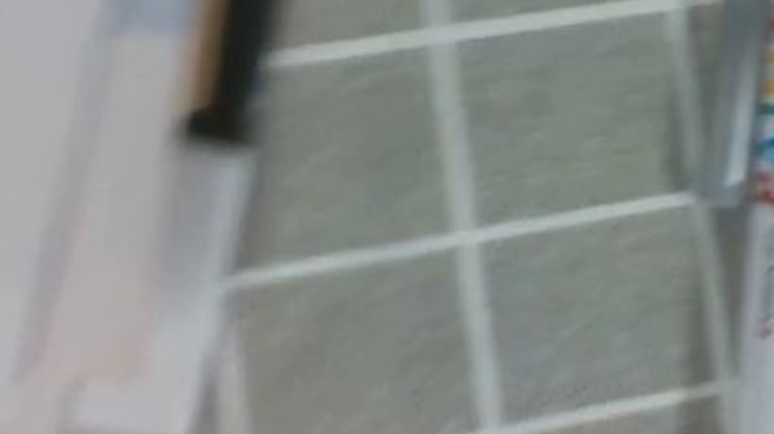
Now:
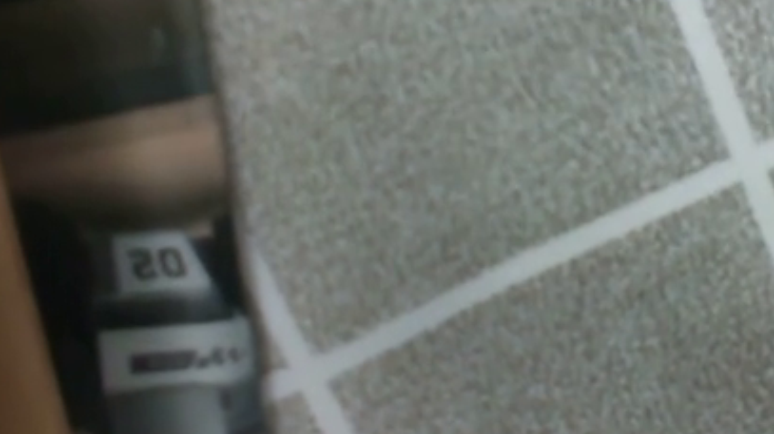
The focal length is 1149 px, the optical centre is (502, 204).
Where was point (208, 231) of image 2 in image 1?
out of view
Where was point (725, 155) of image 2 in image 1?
out of view
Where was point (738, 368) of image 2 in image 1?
out of view
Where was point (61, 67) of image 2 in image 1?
out of view
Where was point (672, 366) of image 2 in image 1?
out of view
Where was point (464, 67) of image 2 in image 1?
out of view
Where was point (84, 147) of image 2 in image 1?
out of view
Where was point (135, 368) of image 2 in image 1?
out of view
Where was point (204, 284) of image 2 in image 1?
out of view
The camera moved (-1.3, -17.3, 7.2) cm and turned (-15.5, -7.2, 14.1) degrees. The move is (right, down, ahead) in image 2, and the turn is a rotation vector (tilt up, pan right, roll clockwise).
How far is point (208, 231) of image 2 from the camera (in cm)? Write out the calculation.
In image 1: out of view, so can't triangulate
Estimated depth ≈ 10.7 cm
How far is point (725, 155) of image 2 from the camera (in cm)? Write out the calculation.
In image 1: out of view, so can't triangulate
Estimated depth ≈ 11.2 cm
